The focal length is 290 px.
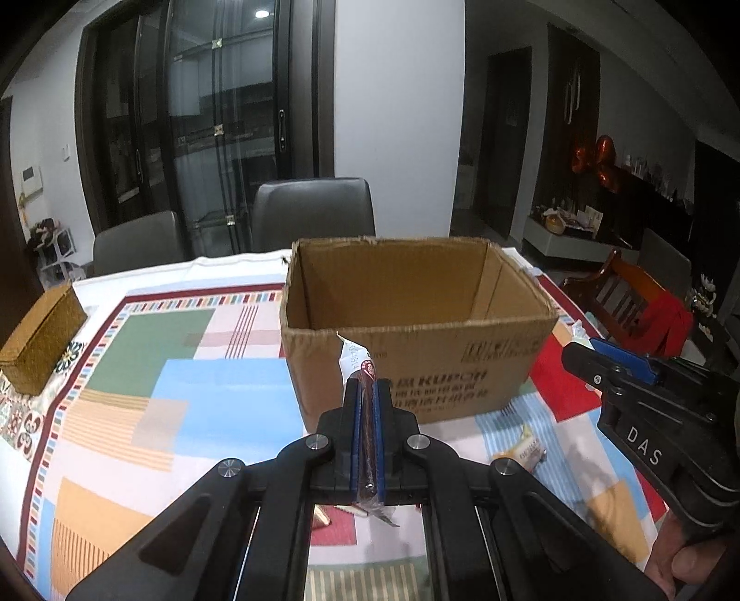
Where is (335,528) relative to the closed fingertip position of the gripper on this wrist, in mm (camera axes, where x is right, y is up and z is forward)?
(-28, -155, 69)

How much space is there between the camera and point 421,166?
1.20 meters

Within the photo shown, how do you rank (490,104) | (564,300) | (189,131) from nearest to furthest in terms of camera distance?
(564,300) → (189,131) → (490,104)

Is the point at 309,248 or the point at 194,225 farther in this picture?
the point at 194,225

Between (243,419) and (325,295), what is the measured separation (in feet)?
0.58

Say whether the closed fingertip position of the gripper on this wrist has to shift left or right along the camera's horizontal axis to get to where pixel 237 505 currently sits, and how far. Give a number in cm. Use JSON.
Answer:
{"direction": "left", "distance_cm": 3.0}

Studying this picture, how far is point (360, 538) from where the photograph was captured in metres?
0.19

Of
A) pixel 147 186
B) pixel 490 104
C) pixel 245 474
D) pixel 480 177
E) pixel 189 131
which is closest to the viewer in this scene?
pixel 245 474

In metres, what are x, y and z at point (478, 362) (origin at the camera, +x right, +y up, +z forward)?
(0.094, -0.041, 0.224)

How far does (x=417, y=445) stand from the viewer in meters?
0.07

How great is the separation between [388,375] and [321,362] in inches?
2.16

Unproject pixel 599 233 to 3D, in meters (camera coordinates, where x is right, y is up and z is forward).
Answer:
(2.149, 0.749, 1.893)

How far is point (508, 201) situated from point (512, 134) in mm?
737

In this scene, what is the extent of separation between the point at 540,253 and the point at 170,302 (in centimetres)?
248.8

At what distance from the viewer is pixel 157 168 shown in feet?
3.70

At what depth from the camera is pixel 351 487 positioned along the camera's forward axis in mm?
61

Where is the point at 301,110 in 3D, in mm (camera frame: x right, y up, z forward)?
(-302, 951, 1052)

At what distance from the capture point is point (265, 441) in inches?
10.52

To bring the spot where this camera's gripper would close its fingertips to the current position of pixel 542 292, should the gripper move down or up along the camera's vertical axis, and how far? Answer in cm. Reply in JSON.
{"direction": "up", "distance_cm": 5.6}

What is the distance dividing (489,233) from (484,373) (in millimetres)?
2914

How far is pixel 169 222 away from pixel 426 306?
74.1 centimetres

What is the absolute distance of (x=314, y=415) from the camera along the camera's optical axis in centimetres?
25.1

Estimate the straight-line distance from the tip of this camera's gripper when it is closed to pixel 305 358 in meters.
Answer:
0.08

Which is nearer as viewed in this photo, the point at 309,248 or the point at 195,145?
the point at 309,248

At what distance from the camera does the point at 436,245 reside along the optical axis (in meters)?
0.31

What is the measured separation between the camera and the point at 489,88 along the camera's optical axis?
222.8 cm

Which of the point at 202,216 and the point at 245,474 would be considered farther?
the point at 202,216
